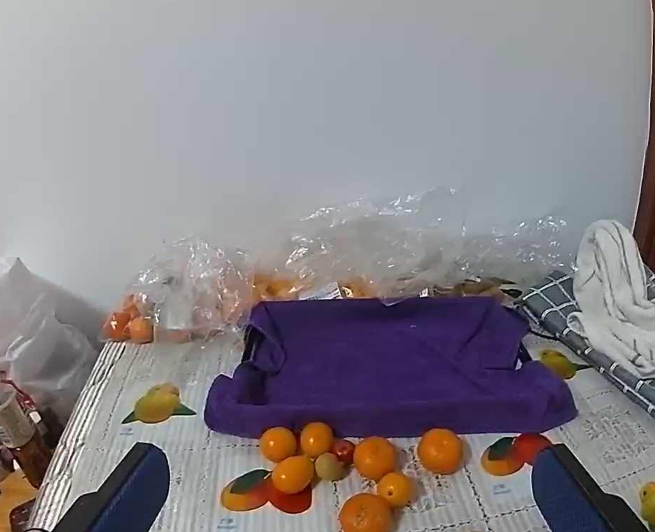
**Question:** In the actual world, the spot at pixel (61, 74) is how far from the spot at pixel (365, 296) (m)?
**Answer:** Looks like 0.574 metres.

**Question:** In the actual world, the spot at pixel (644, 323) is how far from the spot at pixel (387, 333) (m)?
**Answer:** Looks like 0.338 metres.

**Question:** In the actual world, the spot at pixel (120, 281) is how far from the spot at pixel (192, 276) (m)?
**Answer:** Looks like 0.195 metres.

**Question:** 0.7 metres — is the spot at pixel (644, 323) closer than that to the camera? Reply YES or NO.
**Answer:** YES

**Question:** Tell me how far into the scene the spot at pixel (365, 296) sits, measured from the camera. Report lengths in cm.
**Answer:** About 58.8 centimetres from the camera.

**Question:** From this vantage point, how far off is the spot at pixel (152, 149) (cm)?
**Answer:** Roughly 59.6 centimetres.

